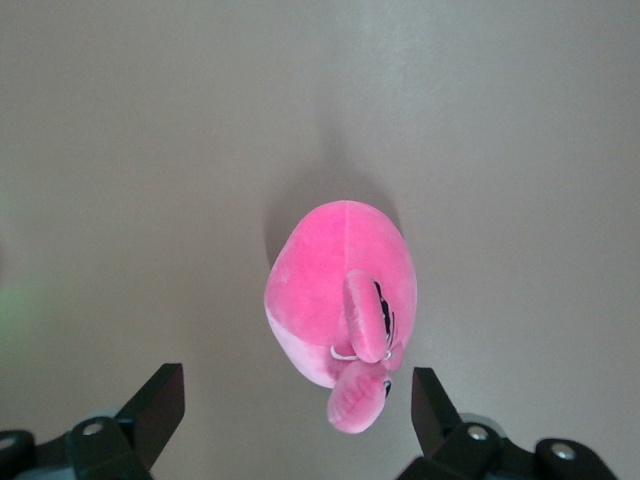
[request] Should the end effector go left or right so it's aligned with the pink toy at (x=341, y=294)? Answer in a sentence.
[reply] To bring the tool in line with the pink toy at (x=341, y=294), nudge it right.
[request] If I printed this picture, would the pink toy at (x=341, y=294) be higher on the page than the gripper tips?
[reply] Yes.
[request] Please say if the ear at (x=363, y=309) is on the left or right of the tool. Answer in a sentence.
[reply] Relative to my fingers, the ear at (x=363, y=309) is on my right.
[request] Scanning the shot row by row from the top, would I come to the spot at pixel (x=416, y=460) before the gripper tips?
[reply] No.
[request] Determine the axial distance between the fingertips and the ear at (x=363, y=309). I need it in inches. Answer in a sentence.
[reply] The ear at (x=363, y=309) lies ahead of the gripper tips, along the gripper axis, by 3.7 inches.
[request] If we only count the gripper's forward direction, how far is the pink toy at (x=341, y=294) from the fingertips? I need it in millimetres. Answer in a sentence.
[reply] Projected onto the approach axis, the distance from the fingertips to the pink toy at (x=341, y=294) comes to 123 millimetres.
